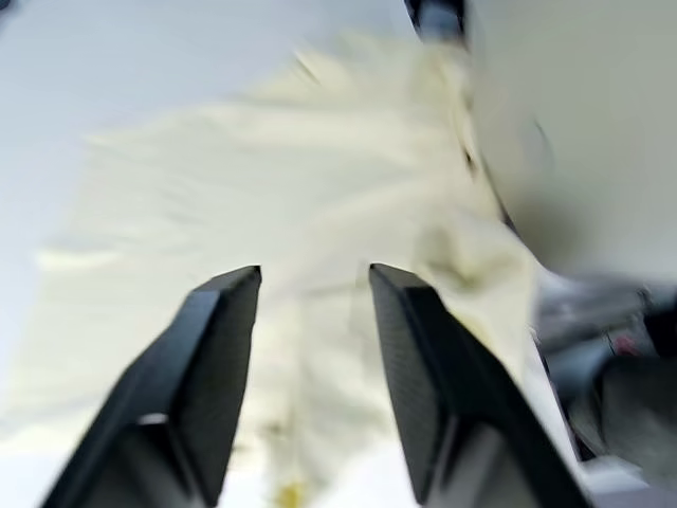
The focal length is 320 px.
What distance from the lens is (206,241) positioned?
0.290 m

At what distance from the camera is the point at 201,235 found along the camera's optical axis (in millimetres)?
294

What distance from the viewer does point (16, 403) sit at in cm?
26.3

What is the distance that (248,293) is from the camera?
0.086m

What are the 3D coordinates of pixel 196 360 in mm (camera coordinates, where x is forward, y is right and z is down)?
(59, -26, 17)

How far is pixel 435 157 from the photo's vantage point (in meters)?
0.263

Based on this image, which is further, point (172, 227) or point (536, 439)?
point (172, 227)

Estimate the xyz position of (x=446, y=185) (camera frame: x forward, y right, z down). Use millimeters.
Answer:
(248, 85, -64)

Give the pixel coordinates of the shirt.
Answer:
(266,191)

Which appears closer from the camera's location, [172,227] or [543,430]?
[543,430]

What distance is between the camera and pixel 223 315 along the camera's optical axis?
0.069m

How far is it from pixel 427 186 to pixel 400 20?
9.11 inches

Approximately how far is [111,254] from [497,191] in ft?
1.143

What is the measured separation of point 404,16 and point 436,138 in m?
0.189

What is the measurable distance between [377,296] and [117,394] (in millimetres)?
65

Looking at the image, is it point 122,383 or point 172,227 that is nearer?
point 122,383

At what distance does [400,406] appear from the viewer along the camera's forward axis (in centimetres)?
7.4

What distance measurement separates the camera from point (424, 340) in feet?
0.202
